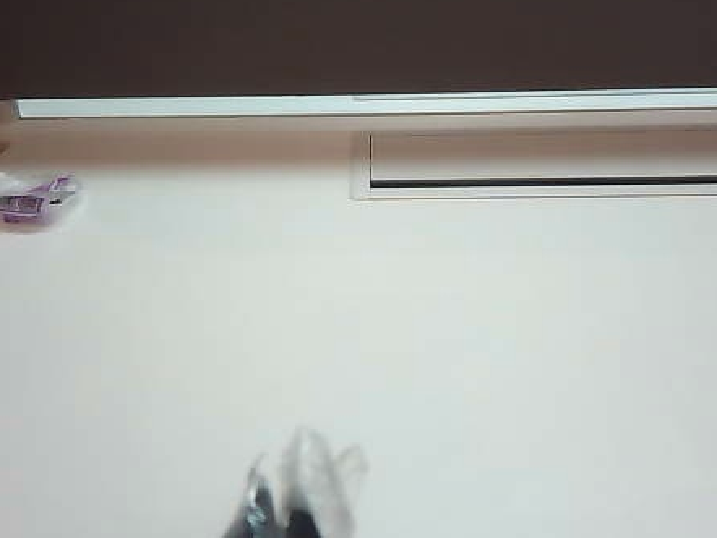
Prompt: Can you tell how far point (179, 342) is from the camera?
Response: About 376mm.

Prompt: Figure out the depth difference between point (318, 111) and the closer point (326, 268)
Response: About 203mm.

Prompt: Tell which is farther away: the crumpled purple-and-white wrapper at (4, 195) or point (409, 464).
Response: The crumpled purple-and-white wrapper at (4, 195).

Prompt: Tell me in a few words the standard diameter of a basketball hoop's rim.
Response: 18 inches (about 46 cm)

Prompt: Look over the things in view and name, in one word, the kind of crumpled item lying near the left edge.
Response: Wrapper

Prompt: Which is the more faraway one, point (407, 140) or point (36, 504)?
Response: Point (407, 140).

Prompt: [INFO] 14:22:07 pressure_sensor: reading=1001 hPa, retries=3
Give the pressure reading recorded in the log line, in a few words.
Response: 1001 hPa

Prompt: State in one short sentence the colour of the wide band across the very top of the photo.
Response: The band across the top is dark brown.

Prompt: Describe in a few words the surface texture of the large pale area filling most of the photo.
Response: Smooth and plain

